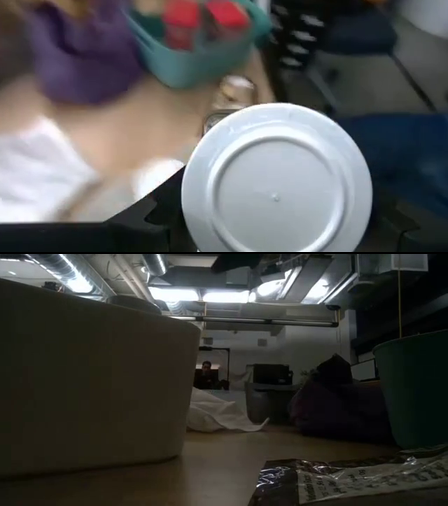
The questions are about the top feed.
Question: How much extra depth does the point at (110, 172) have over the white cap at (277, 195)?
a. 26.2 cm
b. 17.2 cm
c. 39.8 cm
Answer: a. 26.2 cm

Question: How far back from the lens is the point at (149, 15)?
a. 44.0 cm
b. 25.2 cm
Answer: a. 44.0 cm

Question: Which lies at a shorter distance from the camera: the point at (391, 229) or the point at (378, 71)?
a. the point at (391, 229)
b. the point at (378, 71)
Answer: a. the point at (391, 229)

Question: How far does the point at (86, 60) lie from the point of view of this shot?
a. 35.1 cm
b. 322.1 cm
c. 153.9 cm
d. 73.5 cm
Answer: a. 35.1 cm

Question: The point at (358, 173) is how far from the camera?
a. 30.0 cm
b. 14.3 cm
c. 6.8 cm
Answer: c. 6.8 cm

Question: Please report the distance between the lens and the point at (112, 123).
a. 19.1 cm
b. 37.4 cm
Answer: b. 37.4 cm

